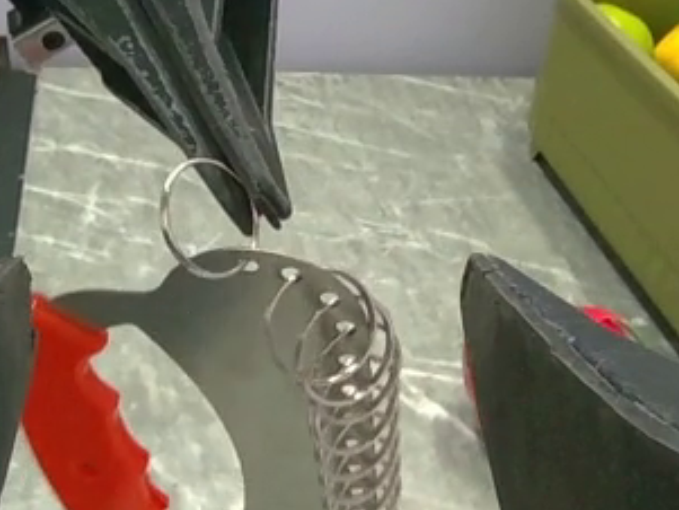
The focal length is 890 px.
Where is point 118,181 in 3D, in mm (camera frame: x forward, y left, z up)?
(673, 171, 57)

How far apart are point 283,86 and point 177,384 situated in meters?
0.36

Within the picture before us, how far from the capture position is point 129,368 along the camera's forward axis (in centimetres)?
54.4

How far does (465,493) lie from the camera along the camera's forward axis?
51.9 centimetres

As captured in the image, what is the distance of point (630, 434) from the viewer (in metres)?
0.08

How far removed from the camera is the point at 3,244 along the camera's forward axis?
23.78 inches

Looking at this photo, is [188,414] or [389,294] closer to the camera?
[188,414]

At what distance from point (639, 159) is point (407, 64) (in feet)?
1.08

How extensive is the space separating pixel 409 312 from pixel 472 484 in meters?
0.13

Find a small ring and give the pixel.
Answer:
(197, 199)

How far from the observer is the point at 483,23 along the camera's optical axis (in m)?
0.88

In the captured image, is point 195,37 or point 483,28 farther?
point 483,28

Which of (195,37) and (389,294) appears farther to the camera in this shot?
(389,294)

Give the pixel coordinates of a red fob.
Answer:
(98, 461)

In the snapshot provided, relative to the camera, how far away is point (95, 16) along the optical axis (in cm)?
16.9

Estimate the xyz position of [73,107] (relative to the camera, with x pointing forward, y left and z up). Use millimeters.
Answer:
(737, 228, 126)

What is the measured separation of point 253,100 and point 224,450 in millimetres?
362

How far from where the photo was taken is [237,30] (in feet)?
0.70

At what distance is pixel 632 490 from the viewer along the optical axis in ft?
0.27
